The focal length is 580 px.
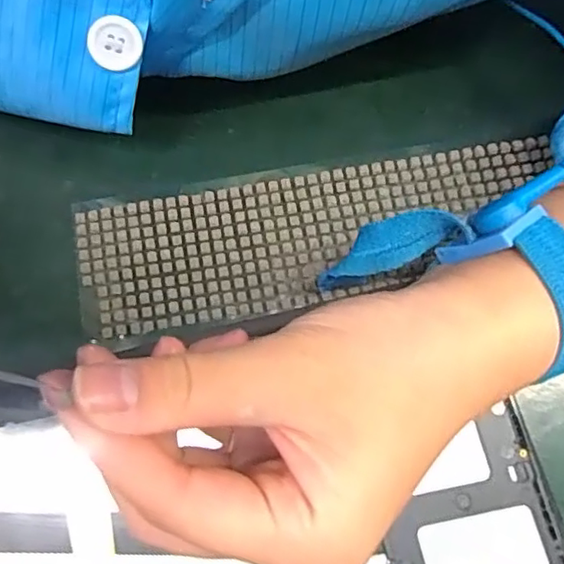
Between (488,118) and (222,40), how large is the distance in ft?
0.444

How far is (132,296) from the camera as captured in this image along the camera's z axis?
0.246 metres

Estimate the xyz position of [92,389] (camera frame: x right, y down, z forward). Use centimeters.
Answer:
(-4.5, 2.5, 13.4)

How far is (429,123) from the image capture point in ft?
0.918

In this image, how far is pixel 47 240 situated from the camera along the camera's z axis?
0.249m

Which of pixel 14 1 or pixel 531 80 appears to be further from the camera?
pixel 531 80

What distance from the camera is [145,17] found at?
7.72 inches

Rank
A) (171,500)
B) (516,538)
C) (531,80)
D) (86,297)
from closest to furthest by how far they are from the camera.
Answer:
1. (171,500)
2. (516,538)
3. (86,297)
4. (531,80)

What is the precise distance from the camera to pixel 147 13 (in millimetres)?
195

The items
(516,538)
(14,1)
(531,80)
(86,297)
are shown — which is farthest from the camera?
(531,80)

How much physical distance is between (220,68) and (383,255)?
10.1cm

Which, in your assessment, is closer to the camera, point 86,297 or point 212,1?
point 212,1

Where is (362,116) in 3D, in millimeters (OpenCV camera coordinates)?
(36, -78, 278)

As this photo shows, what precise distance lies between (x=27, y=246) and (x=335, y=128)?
0.496ft

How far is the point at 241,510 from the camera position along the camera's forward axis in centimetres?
14.1

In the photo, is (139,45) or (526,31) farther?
(526,31)

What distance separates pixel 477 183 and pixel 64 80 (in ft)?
0.601

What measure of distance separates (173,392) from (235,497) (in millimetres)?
29

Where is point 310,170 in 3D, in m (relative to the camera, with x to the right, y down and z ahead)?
(0.012, -0.051, 0.267)

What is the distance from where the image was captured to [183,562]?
0.207 meters

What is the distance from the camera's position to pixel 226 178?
0.262 m

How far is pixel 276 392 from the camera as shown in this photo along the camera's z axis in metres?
0.145

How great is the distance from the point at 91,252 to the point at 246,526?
15.0 centimetres
